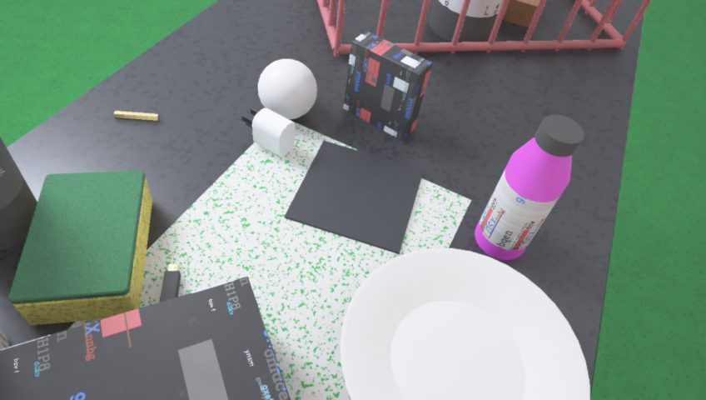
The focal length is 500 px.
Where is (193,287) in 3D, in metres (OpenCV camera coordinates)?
(-0.123, 0.067, 0.383)

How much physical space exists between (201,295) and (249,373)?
6.0 centimetres

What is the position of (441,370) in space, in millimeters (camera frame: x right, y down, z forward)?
(64, 122, 358)

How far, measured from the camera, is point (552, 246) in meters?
0.450

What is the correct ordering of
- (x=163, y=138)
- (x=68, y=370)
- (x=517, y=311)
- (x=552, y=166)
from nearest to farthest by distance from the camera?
1. (x=68, y=370)
2. (x=552, y=166)
3. (x=517, y=311)
4. (x=163, y=138)

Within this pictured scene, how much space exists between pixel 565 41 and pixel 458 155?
0.924 ft

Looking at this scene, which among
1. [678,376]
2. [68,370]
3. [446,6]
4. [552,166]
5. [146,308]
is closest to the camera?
[68,370]

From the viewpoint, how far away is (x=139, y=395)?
0.895ft

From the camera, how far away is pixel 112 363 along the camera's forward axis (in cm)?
28.2

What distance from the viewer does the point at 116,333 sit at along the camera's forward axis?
0.293 m

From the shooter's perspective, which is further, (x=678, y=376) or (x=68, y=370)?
(x=678, y=376)

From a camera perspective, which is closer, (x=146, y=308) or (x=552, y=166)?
(x=146, y=308)

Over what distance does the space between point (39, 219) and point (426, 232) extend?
30.5 centimetres

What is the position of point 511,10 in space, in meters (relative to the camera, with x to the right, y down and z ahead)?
(0.220, -0.262, 0.690)

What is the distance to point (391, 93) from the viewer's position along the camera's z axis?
0.487m

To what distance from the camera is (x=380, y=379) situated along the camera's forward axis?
0.344 m

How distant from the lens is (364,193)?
0.461m

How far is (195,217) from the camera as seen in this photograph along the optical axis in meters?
0.426

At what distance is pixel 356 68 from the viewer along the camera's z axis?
49.4cm

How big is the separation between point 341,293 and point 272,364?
111 millimetres

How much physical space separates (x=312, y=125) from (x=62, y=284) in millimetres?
274

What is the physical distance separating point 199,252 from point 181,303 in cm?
9.8
